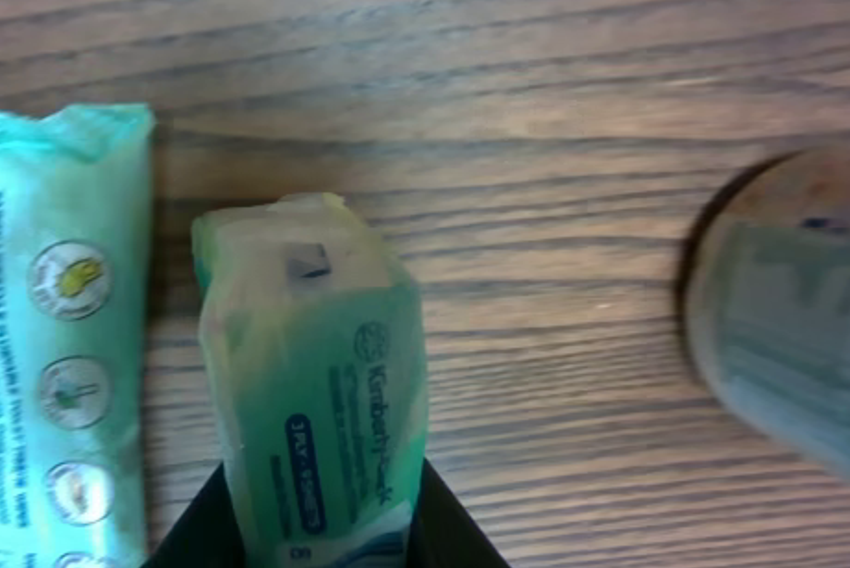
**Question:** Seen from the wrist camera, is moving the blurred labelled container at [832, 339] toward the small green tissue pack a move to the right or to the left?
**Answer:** Left

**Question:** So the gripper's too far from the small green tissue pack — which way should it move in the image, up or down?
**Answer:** Up

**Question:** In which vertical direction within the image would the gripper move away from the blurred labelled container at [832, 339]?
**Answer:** Down

